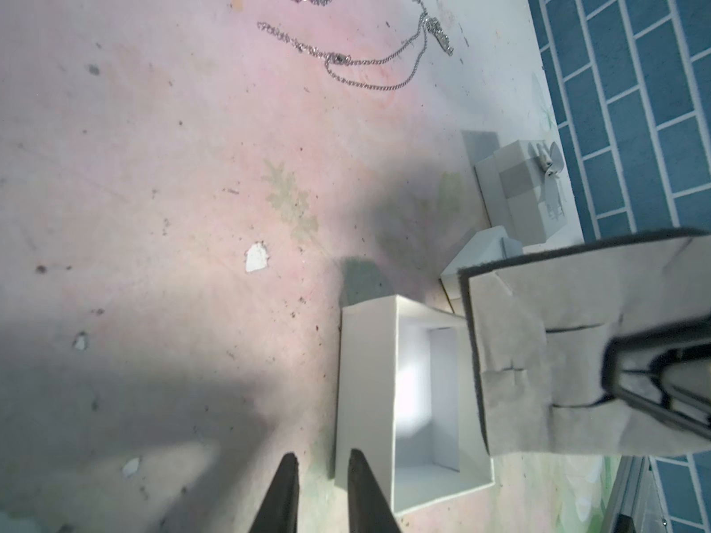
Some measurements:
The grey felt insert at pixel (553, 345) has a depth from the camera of 109 mm.
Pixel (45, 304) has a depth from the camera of 69 mm.
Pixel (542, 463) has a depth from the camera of 256 mm.
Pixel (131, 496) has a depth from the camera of 72 mm.
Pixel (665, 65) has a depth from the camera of 470 mm.
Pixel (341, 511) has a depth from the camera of 115 mm.
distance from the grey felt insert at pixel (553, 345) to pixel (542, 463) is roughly 212 mm
